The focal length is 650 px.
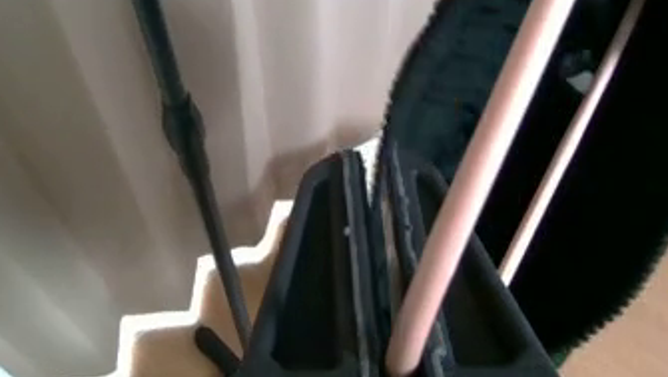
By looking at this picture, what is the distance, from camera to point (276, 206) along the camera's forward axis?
1313 millimetres

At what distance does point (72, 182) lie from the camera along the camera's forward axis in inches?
35.17

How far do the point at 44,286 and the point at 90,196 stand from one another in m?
0.16

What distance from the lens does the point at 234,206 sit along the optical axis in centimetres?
120.6

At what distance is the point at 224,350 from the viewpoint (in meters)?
1.27

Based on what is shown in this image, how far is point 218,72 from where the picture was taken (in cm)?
95.3

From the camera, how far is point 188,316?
1.33 meters

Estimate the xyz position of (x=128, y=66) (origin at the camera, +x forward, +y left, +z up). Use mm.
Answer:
(835, 263, 155)

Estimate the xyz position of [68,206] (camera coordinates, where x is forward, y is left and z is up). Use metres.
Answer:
(0.917, 0.375, -0.026)

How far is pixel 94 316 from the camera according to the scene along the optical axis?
3.672 ft

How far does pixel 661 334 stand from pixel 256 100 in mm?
941

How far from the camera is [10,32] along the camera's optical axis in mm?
683

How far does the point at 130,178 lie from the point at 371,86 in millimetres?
537

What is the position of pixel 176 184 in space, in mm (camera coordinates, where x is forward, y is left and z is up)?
(1061, 257, 6)

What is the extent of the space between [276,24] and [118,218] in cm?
38.4

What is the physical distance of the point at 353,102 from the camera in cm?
129.0

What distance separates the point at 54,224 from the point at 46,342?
0.24 metres
